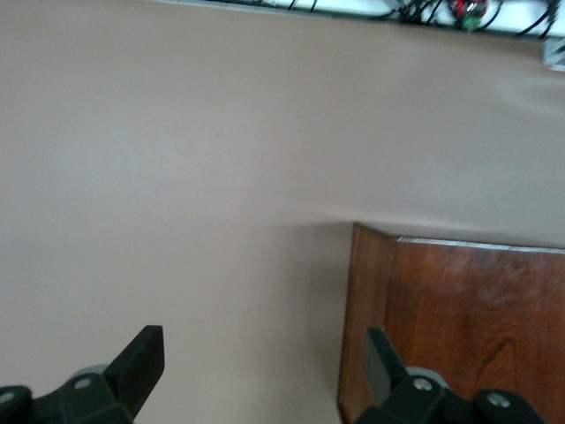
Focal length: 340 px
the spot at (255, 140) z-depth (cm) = 60.6
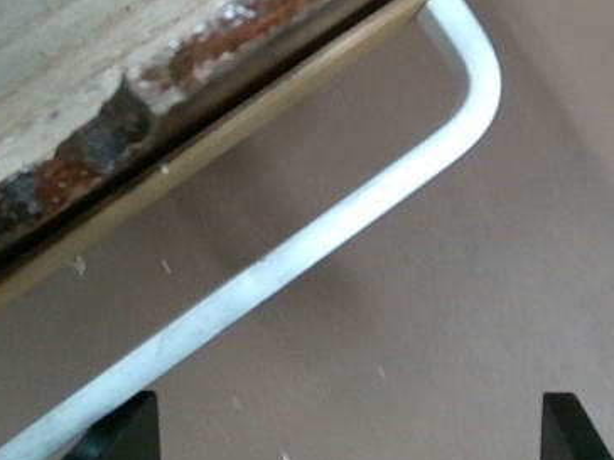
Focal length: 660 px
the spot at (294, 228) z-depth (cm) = 28.3
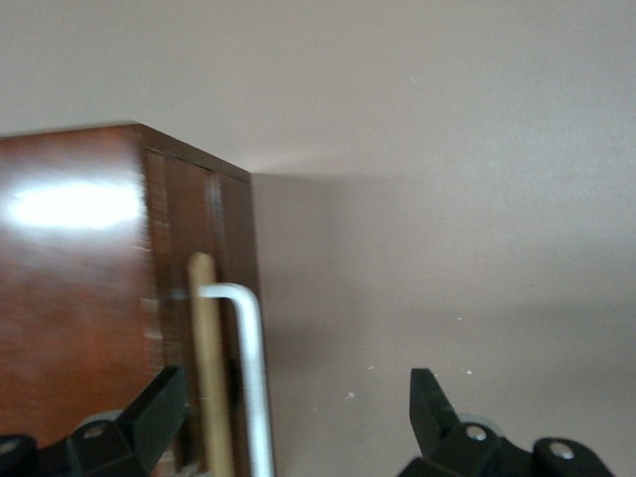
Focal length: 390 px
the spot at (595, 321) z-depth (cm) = 36.5
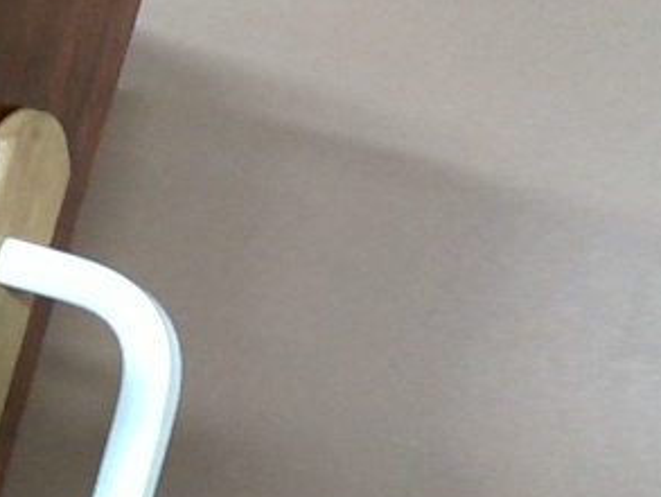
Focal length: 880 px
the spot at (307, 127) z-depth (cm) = 29.0
